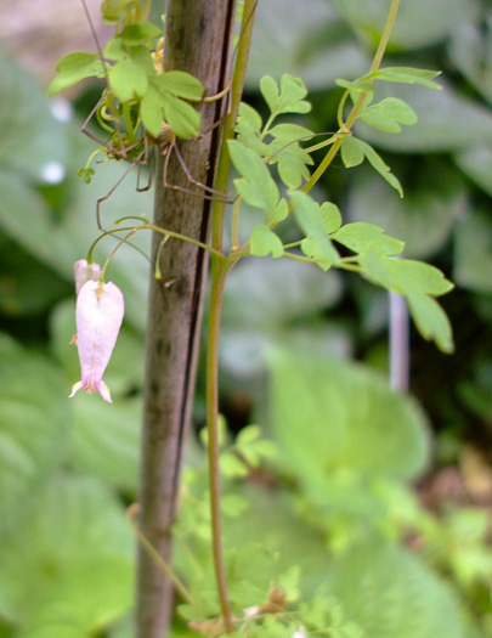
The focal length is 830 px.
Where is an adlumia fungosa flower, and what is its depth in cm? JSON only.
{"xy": [97, 333], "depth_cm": 11.9}
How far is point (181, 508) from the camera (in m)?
0.183
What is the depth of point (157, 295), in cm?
14.3
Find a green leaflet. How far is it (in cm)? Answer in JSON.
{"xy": [414, 292], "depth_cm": 10.7}
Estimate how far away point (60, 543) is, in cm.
29.7
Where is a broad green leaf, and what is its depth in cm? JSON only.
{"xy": [341, 423], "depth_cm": 36.3}
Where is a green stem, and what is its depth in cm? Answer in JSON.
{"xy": [214, 436], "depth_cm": 14.2}
